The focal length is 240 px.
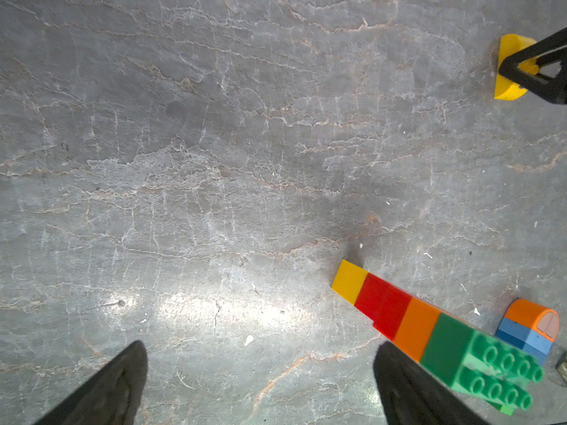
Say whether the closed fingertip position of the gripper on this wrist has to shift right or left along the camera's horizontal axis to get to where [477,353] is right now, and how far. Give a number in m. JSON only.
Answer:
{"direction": "right", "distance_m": 0.106}

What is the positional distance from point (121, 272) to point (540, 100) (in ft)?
1.717

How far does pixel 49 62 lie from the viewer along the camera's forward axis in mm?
146

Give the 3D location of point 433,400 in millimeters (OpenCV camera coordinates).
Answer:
(41, 48, 68)

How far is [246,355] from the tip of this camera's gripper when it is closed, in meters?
0.159

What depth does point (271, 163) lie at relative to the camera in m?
0.214

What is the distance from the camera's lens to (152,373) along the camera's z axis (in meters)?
0.196

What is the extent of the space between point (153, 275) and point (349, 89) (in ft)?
0.778

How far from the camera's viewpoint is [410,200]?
28.2 centimetres

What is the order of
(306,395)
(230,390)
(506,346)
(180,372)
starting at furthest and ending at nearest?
(306,395) → (230,390) → (180,372) → (506,346)

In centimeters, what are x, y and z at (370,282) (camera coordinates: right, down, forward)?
(7.4, 5.7, 21.1)

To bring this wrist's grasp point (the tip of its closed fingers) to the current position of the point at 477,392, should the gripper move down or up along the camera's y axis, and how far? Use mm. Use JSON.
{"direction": "down", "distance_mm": 33}

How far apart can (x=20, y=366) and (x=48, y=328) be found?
3.3 centimetres

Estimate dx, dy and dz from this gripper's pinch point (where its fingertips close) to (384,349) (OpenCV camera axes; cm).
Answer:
(4.7, -0.3, 0.0)

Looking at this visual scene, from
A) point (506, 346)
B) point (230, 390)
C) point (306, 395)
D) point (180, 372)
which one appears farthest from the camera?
point (306, 395)

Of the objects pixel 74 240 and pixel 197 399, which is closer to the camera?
pixel 74 240

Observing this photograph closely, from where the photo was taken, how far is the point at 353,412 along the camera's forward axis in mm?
294

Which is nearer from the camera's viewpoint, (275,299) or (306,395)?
(275,299)

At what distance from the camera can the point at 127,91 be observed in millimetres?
165

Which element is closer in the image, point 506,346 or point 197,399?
point 506,346

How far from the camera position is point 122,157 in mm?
169

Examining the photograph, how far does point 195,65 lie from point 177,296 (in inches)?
6.99

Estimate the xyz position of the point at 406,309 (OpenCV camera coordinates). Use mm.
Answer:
(81, 60, 165)

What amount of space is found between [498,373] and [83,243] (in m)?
0.270

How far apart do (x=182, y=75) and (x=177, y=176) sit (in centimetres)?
7.2

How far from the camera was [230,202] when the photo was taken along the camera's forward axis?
0.204m

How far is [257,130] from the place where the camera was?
0.205 meters
